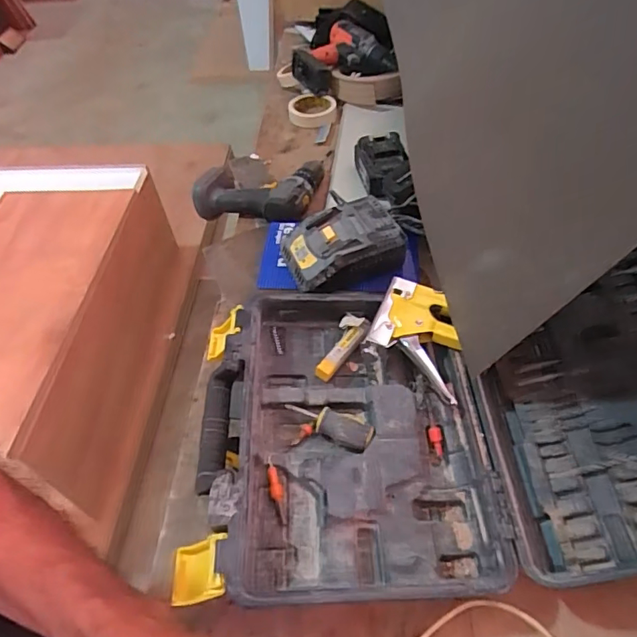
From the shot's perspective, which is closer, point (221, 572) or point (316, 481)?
point (221, 572)

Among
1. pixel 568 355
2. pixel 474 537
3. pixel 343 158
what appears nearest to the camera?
pixel 474 537

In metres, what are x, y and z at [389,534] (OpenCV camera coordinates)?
(0.067, 0.204, 0.487)

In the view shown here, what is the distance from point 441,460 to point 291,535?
17.5 cm

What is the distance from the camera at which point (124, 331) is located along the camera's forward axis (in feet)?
5.217

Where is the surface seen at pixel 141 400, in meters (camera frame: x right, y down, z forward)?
(-0.550, 0.254, 1.618)

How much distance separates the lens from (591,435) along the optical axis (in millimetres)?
510

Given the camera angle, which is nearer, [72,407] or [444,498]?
[444,498]

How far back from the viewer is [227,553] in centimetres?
44.0

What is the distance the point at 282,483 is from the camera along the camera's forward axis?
52.4cm

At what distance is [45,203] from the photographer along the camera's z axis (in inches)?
58.76

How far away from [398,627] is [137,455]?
127.0 cm

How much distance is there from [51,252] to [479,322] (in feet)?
3.960

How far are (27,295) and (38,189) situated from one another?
0.449 m

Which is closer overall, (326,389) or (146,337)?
(326,389)

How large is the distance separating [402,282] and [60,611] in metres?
0.451

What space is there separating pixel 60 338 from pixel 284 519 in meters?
0.891

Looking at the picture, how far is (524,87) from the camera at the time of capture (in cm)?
97.0

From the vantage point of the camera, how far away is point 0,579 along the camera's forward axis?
1.129 ft

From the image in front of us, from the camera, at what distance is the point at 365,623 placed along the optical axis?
18.97 inches

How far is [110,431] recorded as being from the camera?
156.3 centimetres

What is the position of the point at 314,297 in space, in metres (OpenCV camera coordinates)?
(-0.005, -0.026, 0.629)

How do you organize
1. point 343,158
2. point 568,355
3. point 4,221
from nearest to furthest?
point 568,355, point 343,158, point 4,221
